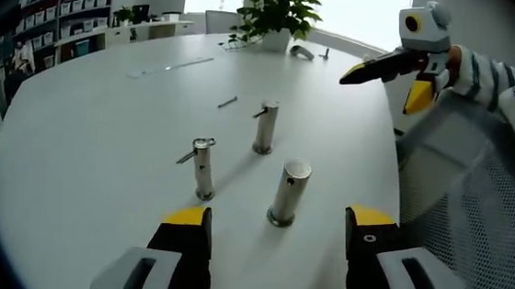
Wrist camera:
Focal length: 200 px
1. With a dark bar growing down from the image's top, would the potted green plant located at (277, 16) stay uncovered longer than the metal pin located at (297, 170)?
No.
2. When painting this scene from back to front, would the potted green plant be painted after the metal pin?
No.
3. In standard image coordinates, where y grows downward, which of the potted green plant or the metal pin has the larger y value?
The metal pin.
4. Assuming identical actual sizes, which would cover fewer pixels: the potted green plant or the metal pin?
The potted green plant.
